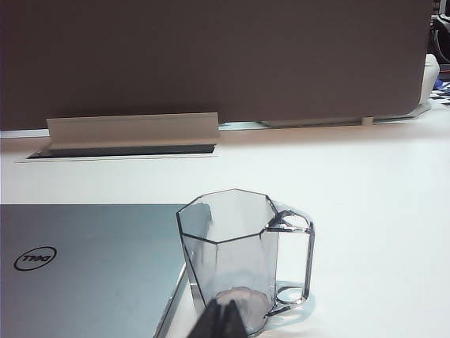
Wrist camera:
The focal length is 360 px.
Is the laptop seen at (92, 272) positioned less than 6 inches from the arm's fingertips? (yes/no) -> No.
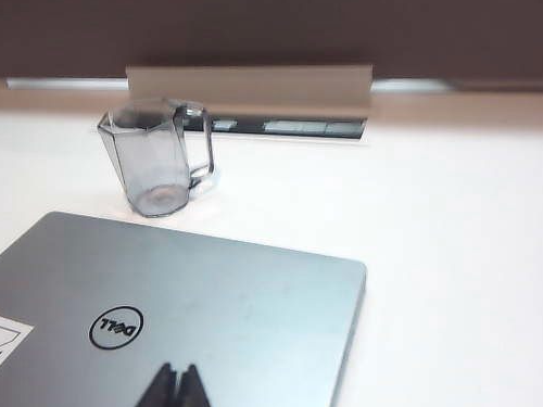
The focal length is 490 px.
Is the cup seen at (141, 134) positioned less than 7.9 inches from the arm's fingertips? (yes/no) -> No.
